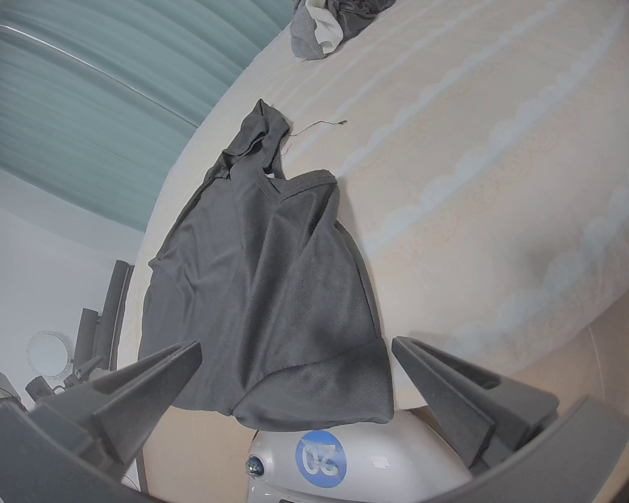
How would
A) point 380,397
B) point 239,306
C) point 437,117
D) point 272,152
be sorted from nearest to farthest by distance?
point 380,397 → point 437,117 → point 239,306 → point 272,152

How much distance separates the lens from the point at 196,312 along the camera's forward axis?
9.79 inches

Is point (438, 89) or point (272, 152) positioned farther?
point (272, 152)

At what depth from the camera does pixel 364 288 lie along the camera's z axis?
12.2 centimetres

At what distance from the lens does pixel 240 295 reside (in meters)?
0.19

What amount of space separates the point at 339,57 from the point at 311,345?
0.38 metres

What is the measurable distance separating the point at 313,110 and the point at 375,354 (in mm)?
271

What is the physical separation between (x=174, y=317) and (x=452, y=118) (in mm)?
431

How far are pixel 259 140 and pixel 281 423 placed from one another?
0.32m

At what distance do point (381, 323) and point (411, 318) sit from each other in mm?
17

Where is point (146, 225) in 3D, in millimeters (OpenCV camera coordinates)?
(-2043, -298, 2051)

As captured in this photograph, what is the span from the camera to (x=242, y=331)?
0.523 feet

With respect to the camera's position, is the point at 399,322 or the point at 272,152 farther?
the point at 272,152

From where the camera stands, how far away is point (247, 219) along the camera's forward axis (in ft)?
0.65

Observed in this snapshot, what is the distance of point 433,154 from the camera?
0.399ft

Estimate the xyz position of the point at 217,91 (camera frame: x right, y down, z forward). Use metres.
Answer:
(-0.698, -1.192, 1.188)

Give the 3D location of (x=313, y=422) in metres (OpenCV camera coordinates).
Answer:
(0.002, 0.107, 0.111)

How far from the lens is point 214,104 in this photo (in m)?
1.26

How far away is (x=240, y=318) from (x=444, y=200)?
0.18 metres

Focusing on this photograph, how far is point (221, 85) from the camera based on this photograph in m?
1.16

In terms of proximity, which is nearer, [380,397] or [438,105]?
[380,397]

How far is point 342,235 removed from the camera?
14.3 centimetres

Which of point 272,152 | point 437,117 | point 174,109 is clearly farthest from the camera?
point 174,109
